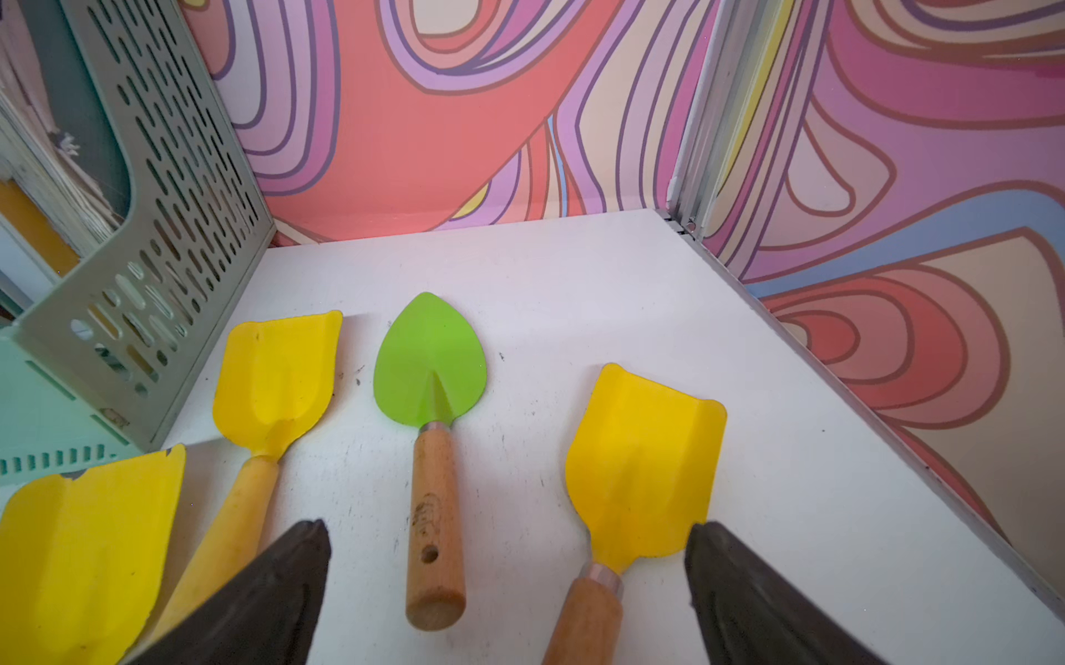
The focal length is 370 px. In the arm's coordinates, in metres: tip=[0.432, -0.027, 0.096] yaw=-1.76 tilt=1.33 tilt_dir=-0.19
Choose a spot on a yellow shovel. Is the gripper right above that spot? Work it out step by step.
Yellow shovel: pixel (279, 363)
Going straight down, the gripper lands at: (514, 640)
Offset right in the image ~ -0.152 m
Offset up in the image ~ 0.130 m
Image right, in the arm's axes = (cos(yaw), sin(yaw)) = (cos(-1.76), sin(-1.76)) = (-0.188, -0.982)
Image up, in the arm's axes = (-sin(yaw), cos(yaw)) = (0.982, -0.188)
Move = offset right * image right + offset up * image up = -0.152 * (-0.188, -0.982) + 0.130 * (0.982, -0.188) = (0.156, 0.125) m
Target = tip + move = (0.432, -0.027) + (0.156, 0.125) = (0.588, 0.098) m
Length of the move = sqrt(0.156**2 + 0.125**2) = 0.200 m
Lined up (within 0.02 m)? 0.200 >= 0.02, so no
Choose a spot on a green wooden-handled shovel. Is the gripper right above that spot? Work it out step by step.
Green wooden-handled shovel: pixel (430, 375)
Going straight down, the gripper lands at: (514, 640)
Offset right in the image ~ -0.056 m
Offset up in the image ~ 0.130 m
Image right, in the arm's axes = (cos(yaw), sin(yaw)) = (cos(-1.76), sin(-1.76)) = (-0.188, -0.982)
Image up, in the arm's axes = (-sin(yaw), cos(yaw)) = (0.982, -0.188)
Move = offset right * image right + offset up * image up = -0.056 * (-0.188, -0.982) + 0.130 * (0.982, -0.188) = (0.138, 0.031) m
Target = tip + move = (0.432, -0.027) + (0.138, 0.031) = (0.570, 0.004) m
Length of the move = sqrt(0.138**2 + 0.031**2) = 0.141 m
Lined up (within 0.02 m)? 0.141 >= 0.02, so no
